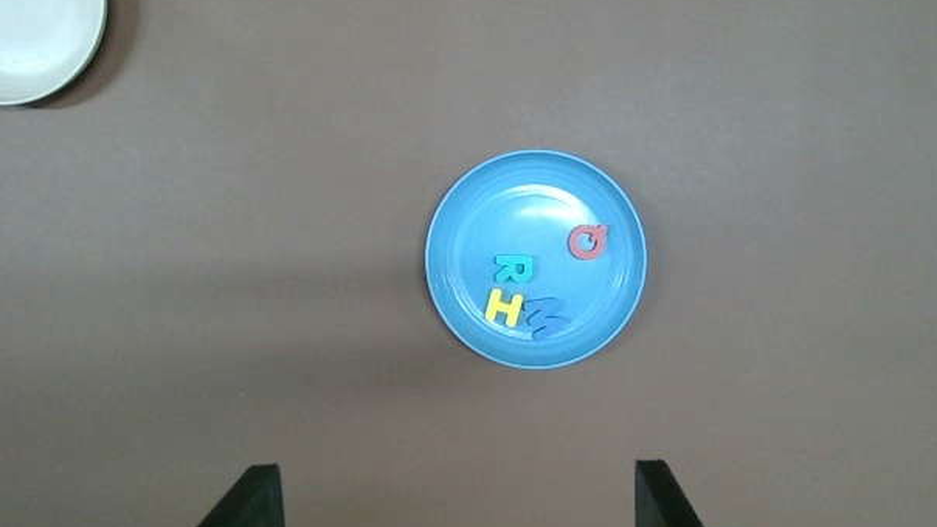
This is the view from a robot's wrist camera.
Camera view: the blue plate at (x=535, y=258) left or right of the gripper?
right
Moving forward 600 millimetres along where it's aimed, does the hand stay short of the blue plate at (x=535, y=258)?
no
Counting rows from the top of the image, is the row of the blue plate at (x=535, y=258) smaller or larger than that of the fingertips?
smaller
